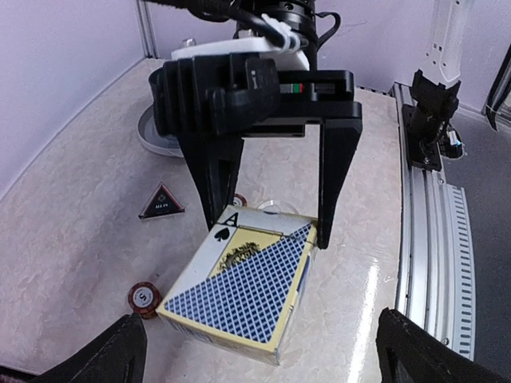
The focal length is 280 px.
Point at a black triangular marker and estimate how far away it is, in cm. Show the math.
Pixel: (162, 203)
Edges: (147, 218), (173, 196)
Span in pixels = √((173 − 147)² + (218 − 196)²) = 34 px
True span ≈ 5.0 cm
Depth = focal length × true span / span in pixels = 280 × 5.0 / 34 = 41.2 cm
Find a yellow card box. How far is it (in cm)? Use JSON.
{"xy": [235, 297], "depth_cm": 13.0}
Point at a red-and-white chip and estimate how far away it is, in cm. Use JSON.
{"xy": [144, 297], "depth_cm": 29.9}
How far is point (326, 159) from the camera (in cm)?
14.3
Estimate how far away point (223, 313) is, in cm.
12.4
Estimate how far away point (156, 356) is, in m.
0.271
